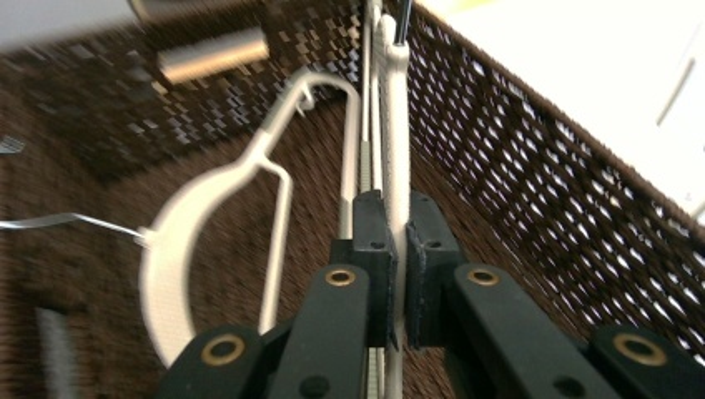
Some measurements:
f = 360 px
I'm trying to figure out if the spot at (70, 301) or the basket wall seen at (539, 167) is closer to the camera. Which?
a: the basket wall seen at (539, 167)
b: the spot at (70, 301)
b
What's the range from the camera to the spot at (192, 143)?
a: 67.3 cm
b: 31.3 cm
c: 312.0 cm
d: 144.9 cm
b
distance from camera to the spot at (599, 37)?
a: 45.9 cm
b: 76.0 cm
a
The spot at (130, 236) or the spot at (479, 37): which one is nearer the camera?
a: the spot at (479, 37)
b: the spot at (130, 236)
b
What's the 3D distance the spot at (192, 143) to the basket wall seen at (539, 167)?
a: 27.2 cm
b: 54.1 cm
a
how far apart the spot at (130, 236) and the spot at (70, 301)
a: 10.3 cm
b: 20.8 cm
a
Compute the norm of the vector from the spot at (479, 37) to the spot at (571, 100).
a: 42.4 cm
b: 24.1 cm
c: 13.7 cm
c
